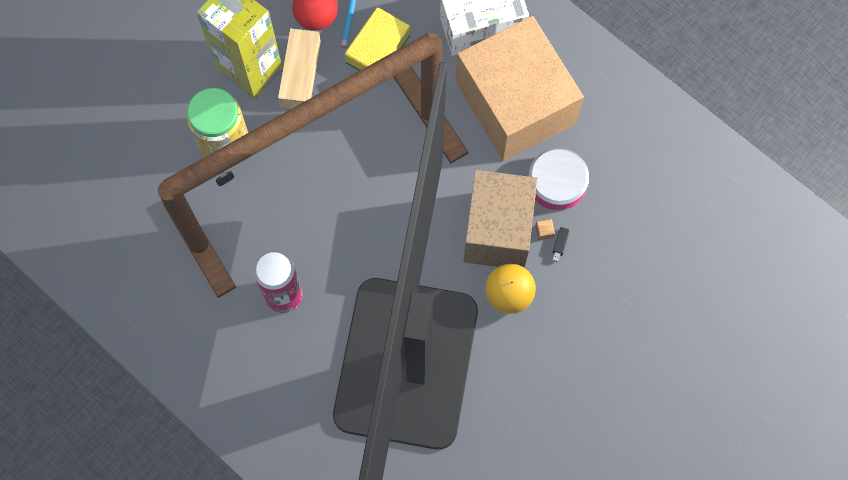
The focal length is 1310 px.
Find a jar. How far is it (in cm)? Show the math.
Position in the image: (214, 119)
Edges: (190, 129), (239, 107)
Apparent size = √((239 − 190)² + (129 − 107)²) = 54 px
Physical size ≈ 7.3 cm
Distance = focal length × physical size / apparent size = 1310 × 7.3 / 54 = 177.1 cm
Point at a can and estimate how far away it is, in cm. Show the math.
Position in the image: (559, 178)
Edges: (551, 149), (568, 208)
Apparent size = √((568 − 551)² + (208 − 149)²) = 61 px
Physical size ≈ 8.8 cm
Distance = focal length × physical size / apparent size = 1310 × 8.8 / 61 = 189.0 cm
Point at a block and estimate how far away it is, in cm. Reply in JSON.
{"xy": [299, 67], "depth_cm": 189.4}
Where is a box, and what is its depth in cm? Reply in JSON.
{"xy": [241, 43], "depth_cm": 174.2}
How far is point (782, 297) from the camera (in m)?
1.83
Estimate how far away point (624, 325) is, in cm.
181.5
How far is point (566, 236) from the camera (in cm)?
184.0
